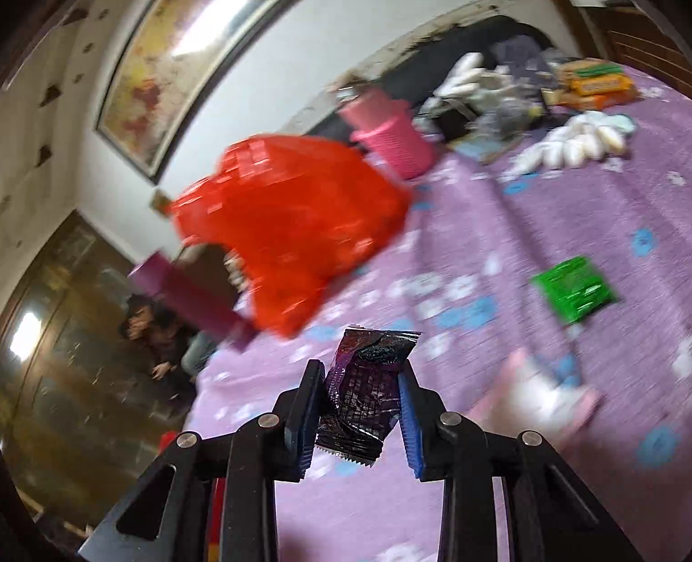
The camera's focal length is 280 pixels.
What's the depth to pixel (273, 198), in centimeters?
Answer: Approximately 30.5 cm.
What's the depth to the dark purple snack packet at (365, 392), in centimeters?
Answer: Approximately 10.2 cm.
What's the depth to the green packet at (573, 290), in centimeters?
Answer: Approximately 12.1 cm.
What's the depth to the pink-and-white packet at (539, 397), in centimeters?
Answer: Approximately 10.2 cm.
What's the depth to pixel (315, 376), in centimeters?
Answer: Approximately 10.2 cm.
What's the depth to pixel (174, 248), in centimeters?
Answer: Approximately 254.3 cm.
